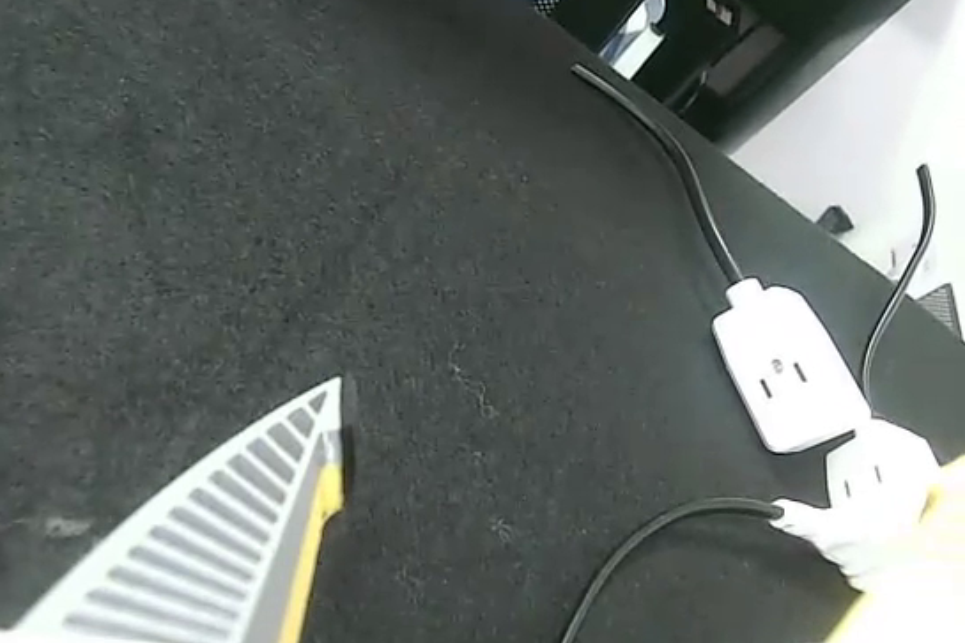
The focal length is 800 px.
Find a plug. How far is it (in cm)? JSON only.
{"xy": [799, 392], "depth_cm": 25.4}
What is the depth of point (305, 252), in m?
0.21
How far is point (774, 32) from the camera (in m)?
1.33
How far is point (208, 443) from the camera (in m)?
0.17
